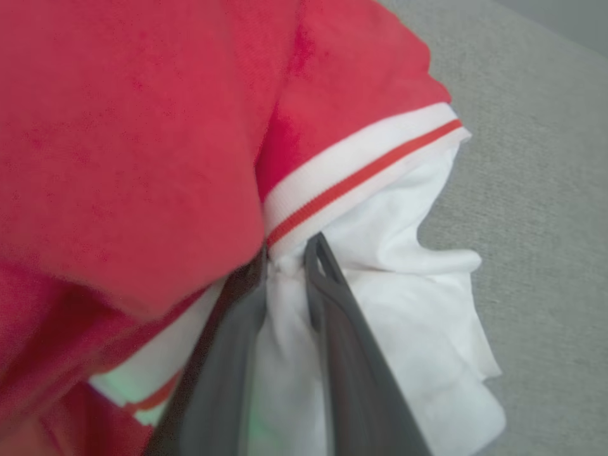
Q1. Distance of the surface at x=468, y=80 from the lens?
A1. 7.4 in.

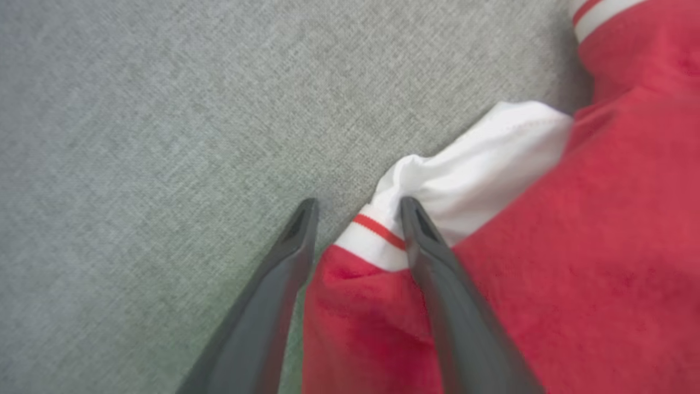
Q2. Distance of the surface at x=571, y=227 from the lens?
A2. 3.6 in.

